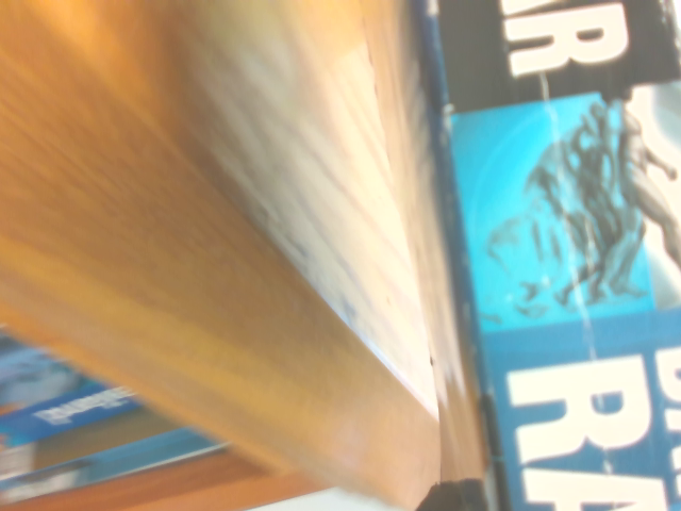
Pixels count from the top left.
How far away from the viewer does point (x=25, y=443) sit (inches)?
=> The depth is 18.1 inches.
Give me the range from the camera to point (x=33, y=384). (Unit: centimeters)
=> Approximately 42.7 centimeters.
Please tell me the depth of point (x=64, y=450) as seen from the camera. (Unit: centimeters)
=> It's 45.0 centimeters away.
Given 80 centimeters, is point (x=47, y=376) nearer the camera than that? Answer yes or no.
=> yes
